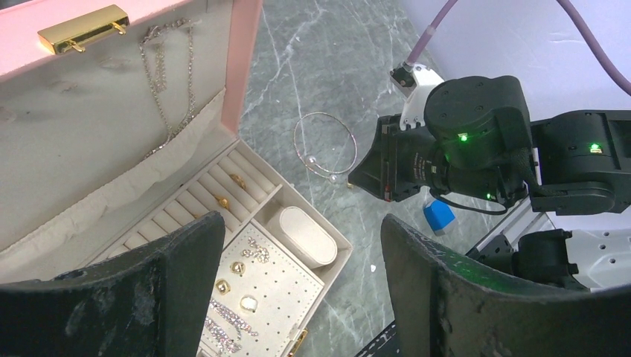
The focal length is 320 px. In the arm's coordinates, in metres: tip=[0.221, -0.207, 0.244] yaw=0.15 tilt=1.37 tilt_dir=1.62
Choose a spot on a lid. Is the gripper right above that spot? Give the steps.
Lid: at (307, 234)
Spot straight below the gripper: (202, 283)
Gap right in the picture ≈ 0.078 m
Gap up in the picture ≈ 0.043 m
Picture right, in the arm's axes = (cos(yaw), sin(yaw)) = (cos(0.15), sin(0.15)) = (0.989, 0.149)
Picture up, in the arm's axes = (-sin(yaw), cos(yaw)) = (-0.149, 0.989)
Move = gap right * picture right + gap up * picture up = 0.078 * (0.989, 0.149) + 0.043 * (-0.149, 0.989) = (0.071, 0.054) m
Target = tip + move = (0.221, -0.207) + (0.071, 0.054) = (0.292, -0.153) m
Length of the move = sqrt(0.071^2 + 0.054^2) = 0.089 m
Lined up (within 0.02 m)? 0.089 >= 0.02, so no
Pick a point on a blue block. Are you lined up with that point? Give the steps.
Blue block: at (439, 215)
Spot straight below the gripper: (202, 283)
Gap right in the picture ≈ 0.343 m
Gap up in the picture ≈ 0.131 m
Picture right, in the arm's axes = (cos(yaw), sin(yaw)) = (cos(0.15), sin(0.15)) = (0.989, 0.149)
Picture up, in the arm's axes = (-sin(yaw), cos(yaw)) = (-0.149, 0.989)
Move = gap right * picture right + gap up * picture up = 0.343 * (0.989, 0.149) + 0.131 * (-0.149, 0.989) = (0.320, 0.181) m
Target = tip + move = (0.221, -0.207) + (0.320, 0.181) = (0.541, -0.026) m
Length of the move = sqrt(0.320^2 + 0.181^2) = 0.368 m
Lined up (within 0.02 m)? 0.368 >= 0.02, so no
